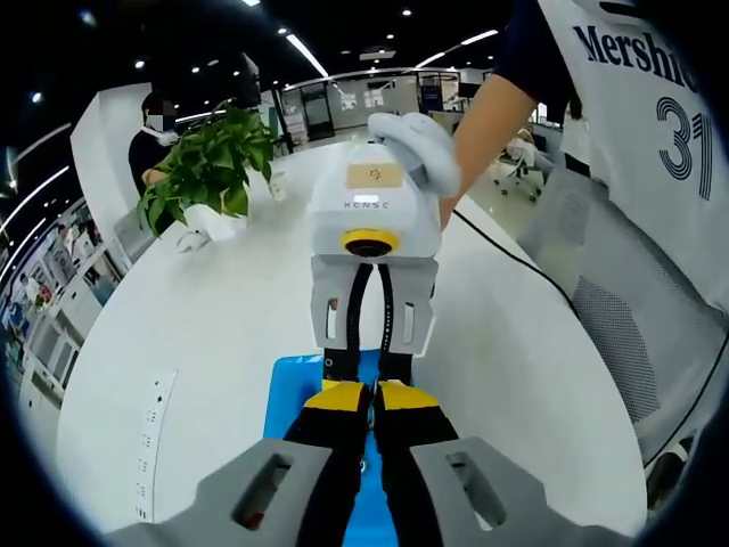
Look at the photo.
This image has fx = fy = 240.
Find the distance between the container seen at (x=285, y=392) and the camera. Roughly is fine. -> It's 198 millimetres away.
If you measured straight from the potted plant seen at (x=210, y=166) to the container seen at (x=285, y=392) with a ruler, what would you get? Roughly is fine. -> 467 millimetres
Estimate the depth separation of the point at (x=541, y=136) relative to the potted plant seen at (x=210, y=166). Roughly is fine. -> That's about 2156 millimetres.
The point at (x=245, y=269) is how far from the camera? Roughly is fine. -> About 428 millimetres from the camera.
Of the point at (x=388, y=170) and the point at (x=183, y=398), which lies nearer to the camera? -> The point at (x=388, y=170) is closer to the camera.
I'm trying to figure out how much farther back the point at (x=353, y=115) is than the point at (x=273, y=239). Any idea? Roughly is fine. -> My estimate is 4663 millimetres.
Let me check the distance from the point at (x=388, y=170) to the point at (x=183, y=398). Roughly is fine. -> roughly 354 millimetres
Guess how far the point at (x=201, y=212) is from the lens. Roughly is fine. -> The depth is 484 millimetres.
